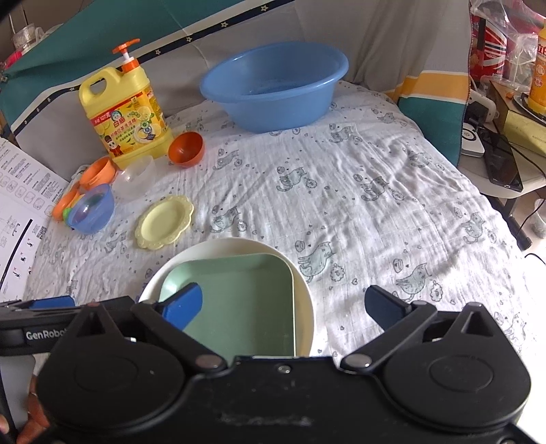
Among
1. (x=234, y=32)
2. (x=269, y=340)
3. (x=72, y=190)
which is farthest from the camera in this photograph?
(x=72, y=190)

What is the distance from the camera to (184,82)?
1.652ft

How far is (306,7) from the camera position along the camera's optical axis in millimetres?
390

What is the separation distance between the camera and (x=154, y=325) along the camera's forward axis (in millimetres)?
69

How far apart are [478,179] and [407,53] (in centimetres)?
31.9

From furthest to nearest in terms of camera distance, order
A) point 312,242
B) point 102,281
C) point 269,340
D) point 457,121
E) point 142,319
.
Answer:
point 457,121 → point 102,281 → point 312,242 → point 269,340 → point 142,319

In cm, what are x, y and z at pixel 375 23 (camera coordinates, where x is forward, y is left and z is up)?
(39.6, -20.3, 44.1)

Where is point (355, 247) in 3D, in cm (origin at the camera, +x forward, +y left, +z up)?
(25.1, -7.4, -2.2)

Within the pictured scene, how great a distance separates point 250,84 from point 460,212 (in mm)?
491

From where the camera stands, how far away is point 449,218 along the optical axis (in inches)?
9.79

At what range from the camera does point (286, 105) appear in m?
0.360

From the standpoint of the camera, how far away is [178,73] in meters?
0.493

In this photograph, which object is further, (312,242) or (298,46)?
(298,46)

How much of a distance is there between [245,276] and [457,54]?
1.626 feet

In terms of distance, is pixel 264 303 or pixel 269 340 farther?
pixel 264 303

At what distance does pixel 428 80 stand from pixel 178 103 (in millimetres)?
558

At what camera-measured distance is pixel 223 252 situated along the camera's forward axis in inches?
10.30

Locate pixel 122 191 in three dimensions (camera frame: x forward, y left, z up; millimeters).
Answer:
(364, 270, 58)

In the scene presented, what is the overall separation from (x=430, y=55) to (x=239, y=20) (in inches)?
15.78

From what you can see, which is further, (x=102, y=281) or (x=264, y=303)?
(x=102, y=281)

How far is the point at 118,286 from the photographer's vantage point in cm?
27.8

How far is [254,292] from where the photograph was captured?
232 millimetres

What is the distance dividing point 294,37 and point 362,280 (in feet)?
1.724
